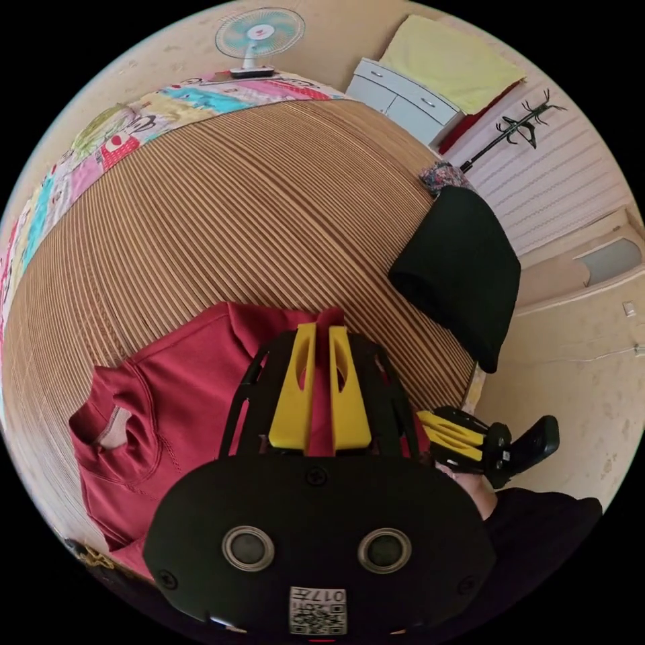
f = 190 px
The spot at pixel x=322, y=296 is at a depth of 269 mm.
